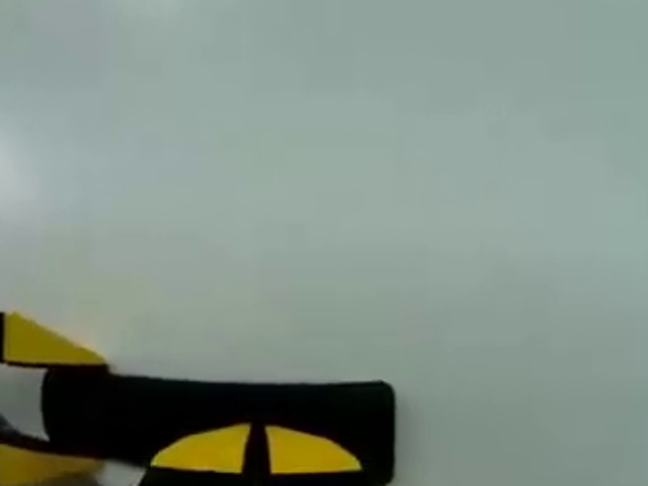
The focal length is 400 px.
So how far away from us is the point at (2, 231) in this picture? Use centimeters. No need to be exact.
It's 20 centimeters away.
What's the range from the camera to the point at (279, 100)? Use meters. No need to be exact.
Roughly 0.19 meters from the viewpoint.
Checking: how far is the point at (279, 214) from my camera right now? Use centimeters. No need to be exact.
Its depth is about 17 centimeters.
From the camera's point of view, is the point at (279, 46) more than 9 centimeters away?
Yes
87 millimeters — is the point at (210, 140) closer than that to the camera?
No
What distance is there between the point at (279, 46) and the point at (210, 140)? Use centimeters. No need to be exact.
Just about 7 centimeters.
